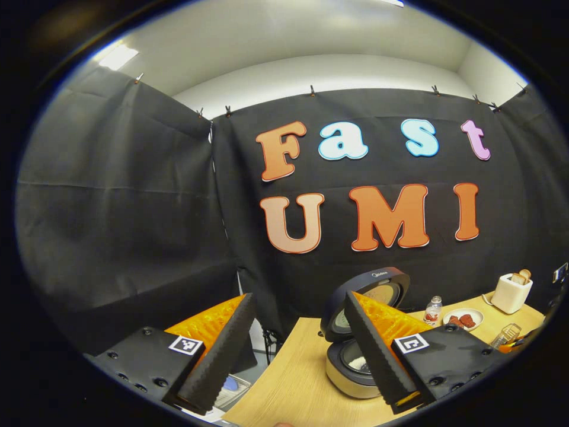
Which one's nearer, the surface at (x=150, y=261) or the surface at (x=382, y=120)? the surface at (x=150, y=261)
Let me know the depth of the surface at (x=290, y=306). about 99.0 centimeters
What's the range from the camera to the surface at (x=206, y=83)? about 120.9 centimeters
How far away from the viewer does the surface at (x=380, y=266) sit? about 74.1 centimeters
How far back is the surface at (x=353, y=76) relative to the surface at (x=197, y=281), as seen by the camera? about 11.9 centimeters
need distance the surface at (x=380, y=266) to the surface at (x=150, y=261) about 92.3 centimeters
